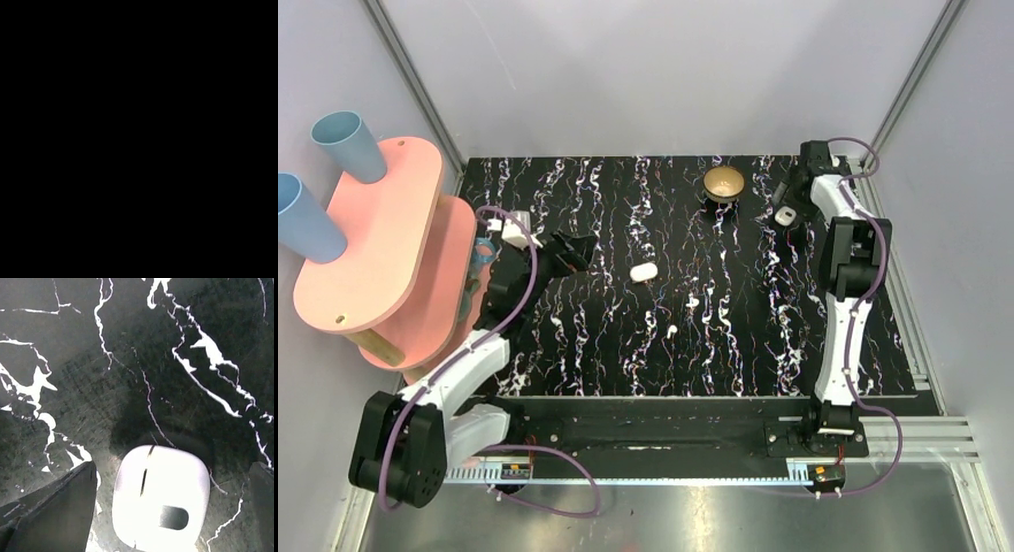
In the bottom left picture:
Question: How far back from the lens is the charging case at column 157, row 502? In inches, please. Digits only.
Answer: 5.5

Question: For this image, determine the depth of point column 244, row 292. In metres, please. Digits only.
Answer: 0.132

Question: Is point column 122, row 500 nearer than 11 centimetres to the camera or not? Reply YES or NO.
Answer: NO

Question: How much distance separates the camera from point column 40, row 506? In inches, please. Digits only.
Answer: 3.7

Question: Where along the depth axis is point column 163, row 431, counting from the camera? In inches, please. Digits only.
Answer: 6.2

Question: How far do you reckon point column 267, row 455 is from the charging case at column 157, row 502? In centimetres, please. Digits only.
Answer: 5.7

